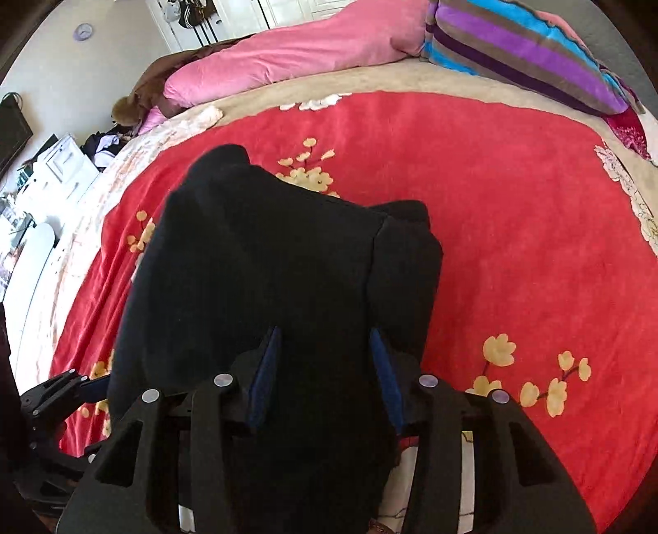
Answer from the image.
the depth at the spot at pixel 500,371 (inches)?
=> Approx. 4.5 in
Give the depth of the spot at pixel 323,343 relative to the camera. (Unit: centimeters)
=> Approx. 11.2 cm
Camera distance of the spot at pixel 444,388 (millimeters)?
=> Approx. 72 mm
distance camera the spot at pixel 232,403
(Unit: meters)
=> Approx. 0.069 m
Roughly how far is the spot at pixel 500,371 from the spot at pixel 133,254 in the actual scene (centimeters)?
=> Approx. 39.6 cm
